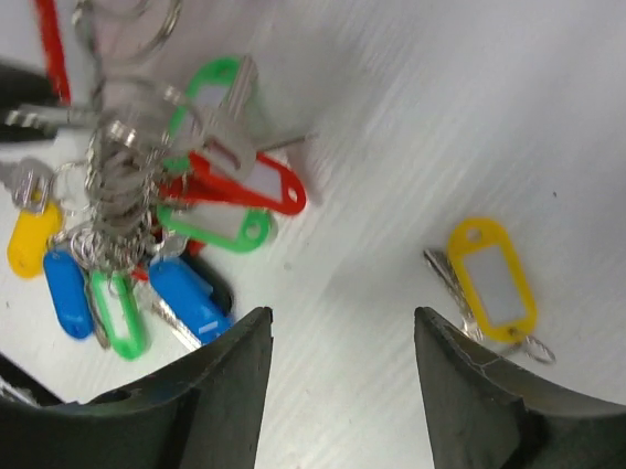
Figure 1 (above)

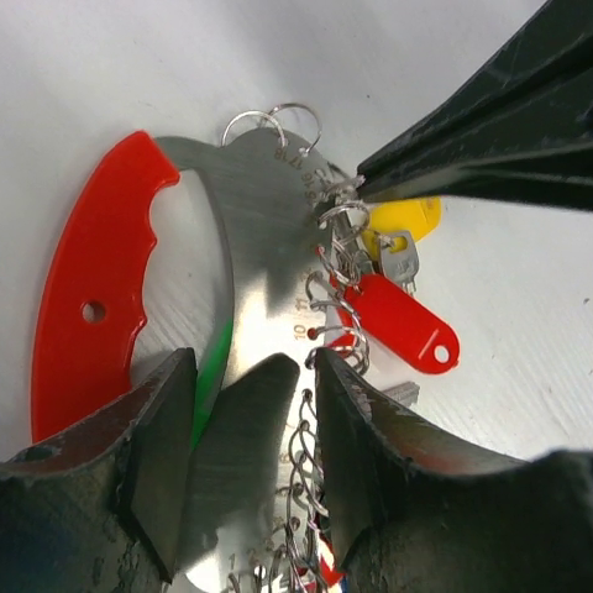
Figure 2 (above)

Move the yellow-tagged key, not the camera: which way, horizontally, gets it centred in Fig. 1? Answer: Left.
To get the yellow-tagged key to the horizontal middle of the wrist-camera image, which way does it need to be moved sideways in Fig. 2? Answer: Left.
